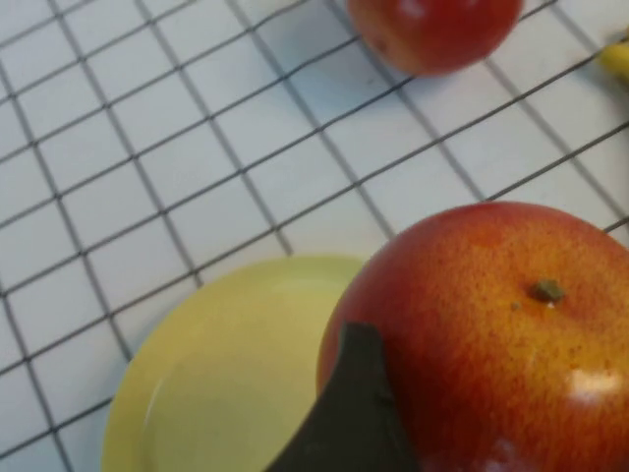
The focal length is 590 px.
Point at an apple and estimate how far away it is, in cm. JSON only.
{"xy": [425, 36], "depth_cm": 26.3}
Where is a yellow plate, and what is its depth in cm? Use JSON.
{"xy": [214, 395], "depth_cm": 27.6}
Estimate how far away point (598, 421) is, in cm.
9.0
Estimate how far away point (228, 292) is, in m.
0.280
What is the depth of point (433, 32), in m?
0.261
